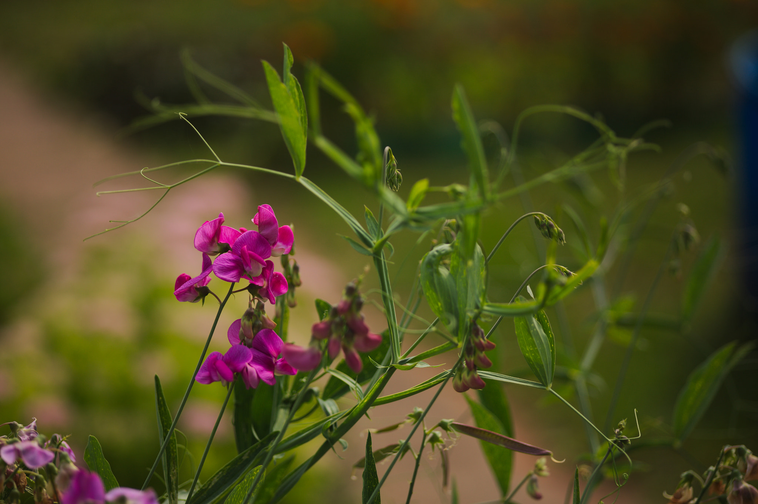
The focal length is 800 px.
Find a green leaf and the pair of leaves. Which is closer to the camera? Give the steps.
Green leaf: pixel (170, 447), depth ≈ 35.9 cm
Pair of leaves: pixel (289, 109), depth ≈ 30.6 cm
Depths: 30.6 < 35.9
Closer to the camera: pair of leaves
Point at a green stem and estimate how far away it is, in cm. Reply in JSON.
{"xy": [188, 389], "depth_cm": 32.7}
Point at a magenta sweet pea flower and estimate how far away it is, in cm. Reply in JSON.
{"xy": [243, 258], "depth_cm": 33.3}
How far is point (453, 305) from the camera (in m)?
0.311
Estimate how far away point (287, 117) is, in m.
0.308
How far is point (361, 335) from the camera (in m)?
0.290
